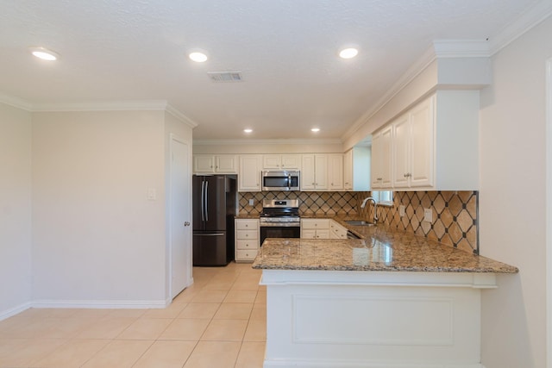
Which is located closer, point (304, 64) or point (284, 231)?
point (304, 64)

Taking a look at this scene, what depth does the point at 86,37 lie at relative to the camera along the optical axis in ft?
5.29

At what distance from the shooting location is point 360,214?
15.8ft

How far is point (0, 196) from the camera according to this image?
2.63 metres

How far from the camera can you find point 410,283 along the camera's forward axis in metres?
1.75

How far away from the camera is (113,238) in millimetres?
2908

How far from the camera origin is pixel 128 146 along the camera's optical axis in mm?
2910

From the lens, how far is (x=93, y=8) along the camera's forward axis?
135 cm

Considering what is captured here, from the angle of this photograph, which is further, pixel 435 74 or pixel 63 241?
pixel 63 241

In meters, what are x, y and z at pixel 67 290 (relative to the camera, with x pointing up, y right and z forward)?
(-1.19, -2.33, 2.92)

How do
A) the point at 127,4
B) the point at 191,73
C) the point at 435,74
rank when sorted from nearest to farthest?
the point at 127,4
the point at 435,74
the point at 191,73

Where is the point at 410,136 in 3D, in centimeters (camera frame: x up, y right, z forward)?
(39, 112, 218)

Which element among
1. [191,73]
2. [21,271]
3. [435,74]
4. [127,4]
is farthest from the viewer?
[21,271]

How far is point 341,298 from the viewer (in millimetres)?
1847

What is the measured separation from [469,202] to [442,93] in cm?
82

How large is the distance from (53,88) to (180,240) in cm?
203

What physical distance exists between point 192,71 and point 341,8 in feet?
4.07

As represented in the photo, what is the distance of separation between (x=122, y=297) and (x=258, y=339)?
1673mm

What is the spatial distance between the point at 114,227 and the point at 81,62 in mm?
1734

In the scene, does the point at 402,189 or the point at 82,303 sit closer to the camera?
the point at 402,189

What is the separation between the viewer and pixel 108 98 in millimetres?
2725

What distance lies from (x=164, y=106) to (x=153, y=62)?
0.97 meters

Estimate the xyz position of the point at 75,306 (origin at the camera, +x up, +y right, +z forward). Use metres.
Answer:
(-1.36, -2.23, 2.91)
